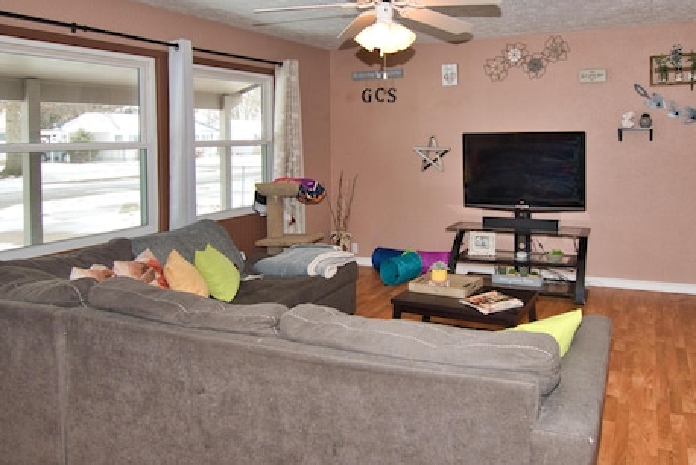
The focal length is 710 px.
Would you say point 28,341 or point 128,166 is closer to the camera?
point 28,341

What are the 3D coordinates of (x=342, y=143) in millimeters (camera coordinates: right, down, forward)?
(-58, -983, 7871)

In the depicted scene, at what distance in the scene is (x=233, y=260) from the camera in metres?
5.10

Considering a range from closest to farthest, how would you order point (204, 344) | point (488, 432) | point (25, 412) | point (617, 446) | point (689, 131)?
point (488, 432) → point (204, 344) → point (25, 412) → point (617, 446) → point (689, 131)

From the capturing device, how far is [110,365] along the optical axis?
2.62 m

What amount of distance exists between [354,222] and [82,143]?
362cm

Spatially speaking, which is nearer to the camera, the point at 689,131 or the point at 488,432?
the point at 488,432

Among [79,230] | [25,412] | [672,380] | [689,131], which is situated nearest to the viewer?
[25,412]

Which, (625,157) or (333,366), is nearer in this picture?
(333,366)

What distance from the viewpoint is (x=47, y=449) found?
2.81 m

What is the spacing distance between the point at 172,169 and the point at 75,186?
2.43 ft

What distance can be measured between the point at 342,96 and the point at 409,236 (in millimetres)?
1698

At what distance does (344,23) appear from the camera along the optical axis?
593 cm

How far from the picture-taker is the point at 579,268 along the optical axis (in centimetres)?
613

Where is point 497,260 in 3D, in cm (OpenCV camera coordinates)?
(136, 25, 643)

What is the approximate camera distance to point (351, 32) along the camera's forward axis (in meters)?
3.94

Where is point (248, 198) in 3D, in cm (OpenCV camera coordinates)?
(-94, -32, 677)

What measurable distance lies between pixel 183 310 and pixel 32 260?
62.8 inches

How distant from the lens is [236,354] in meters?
2.36

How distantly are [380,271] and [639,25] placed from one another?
3258 millimetres

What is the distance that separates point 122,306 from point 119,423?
43cm

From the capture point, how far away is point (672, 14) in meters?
5.73

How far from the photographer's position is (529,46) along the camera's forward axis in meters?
6.78
